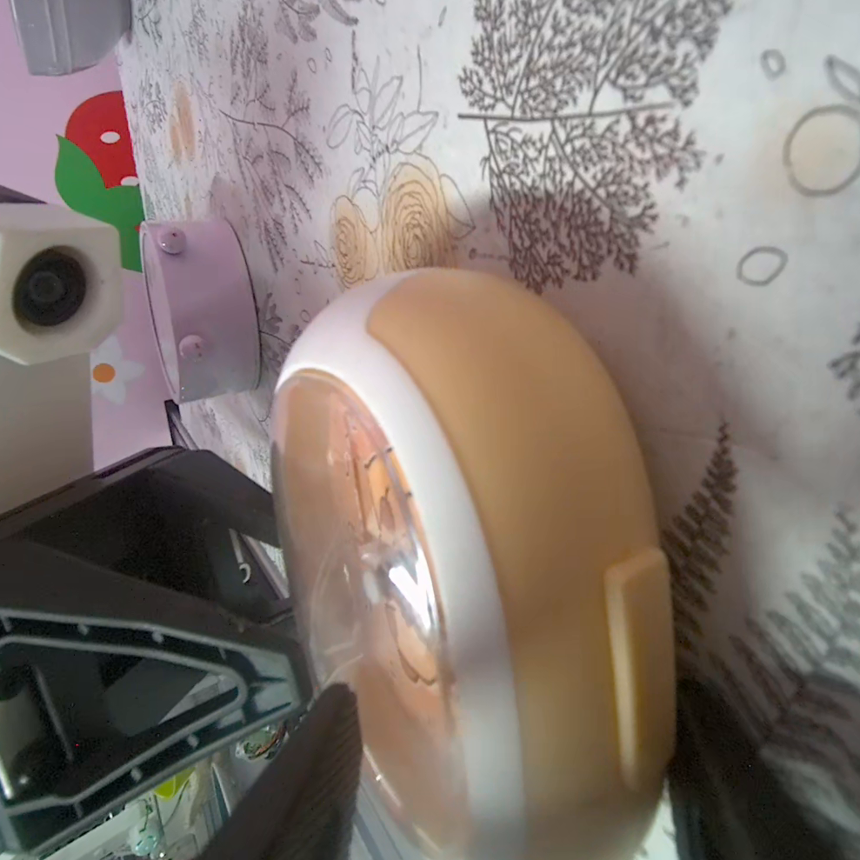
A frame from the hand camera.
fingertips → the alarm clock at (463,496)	4.2 centimeters
